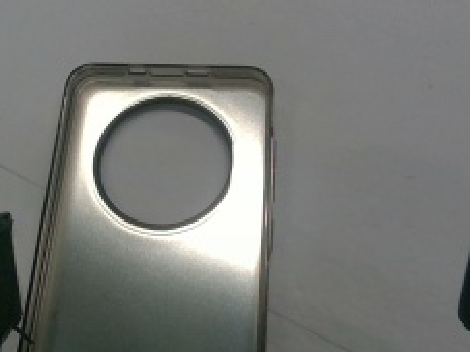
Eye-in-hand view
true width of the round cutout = 2.0 inches
